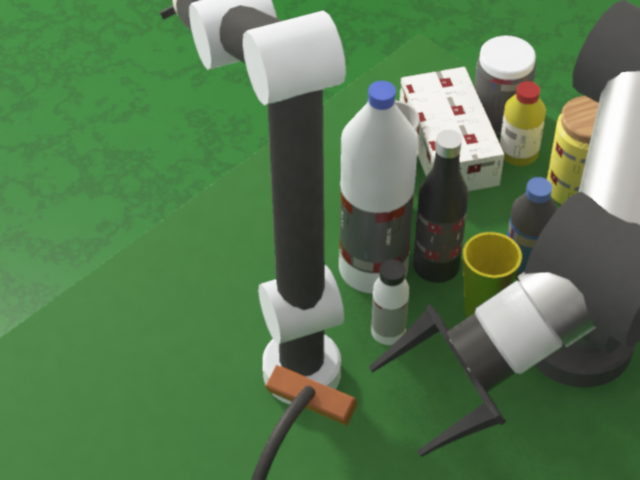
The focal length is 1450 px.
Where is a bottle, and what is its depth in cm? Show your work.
Location: (441, 213)
Endpoints: (418, 203), (466, 208)
Size in the image = √((466 - 418)² + (208 - 203)²) = 48 px
Actual size ≈ 5.7 cm
Distance = focal length × actual size / size in the image = 1450 × 5.7 / 48 = 172.2 cm
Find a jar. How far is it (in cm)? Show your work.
Location: (502, 75)
Endpoints: (498, 133), (510, 36)
Size in the image = √((510 - 498)² + (133 - 36)²) = 98 px
Actual size ≈ 13.4 cm
Distance = focal length × actual size / size in the image = 1450 × 13.4 / 98 = 198.3 cm
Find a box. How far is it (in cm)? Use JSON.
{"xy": [459, 113], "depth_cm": 193.8}
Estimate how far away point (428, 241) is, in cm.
177.7
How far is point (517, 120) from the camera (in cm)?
190.1
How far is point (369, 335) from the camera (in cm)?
177.9
